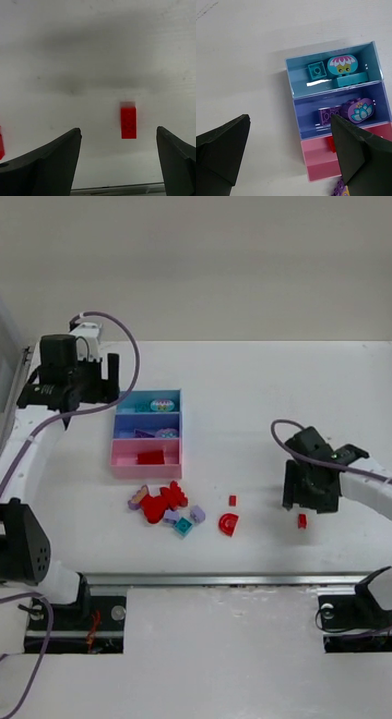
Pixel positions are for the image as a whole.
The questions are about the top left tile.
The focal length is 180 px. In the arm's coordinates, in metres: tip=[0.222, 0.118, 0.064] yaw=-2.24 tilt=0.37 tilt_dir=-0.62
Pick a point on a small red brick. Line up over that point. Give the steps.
Small red brick: at (128, 122)
Where the gripper would land: (120, 108)
Gap right in the picture: about 0.008 m
Gap up in the picture: about -0.013 m
Picture right, in the arm's axes = (cos(yaw), sin(yaw)) = (cos(-2.24), sin(-2.24)) = (-0.620, -0.784)
Picture up, in the arm's axes = (-sin(yaw), cos(yaw)) = (0.784, -0.620)
Move = gap right * picture right + gap up * picture up = 0.008 * (-0.620, -0.784) + (-0.013) * (0.784, -0.620) = (-0.015, 0.002) m
New position = tip + move = (0.222, 0.118) + (-0.015, 0.002) = (0.207, 0.120) m
Distance to move = sqrt((-0.015)^2 + 0.002^2) = 0.015 m
Lined up to begin with (within 0.02 m)? 0.015 < 0.02, so yes
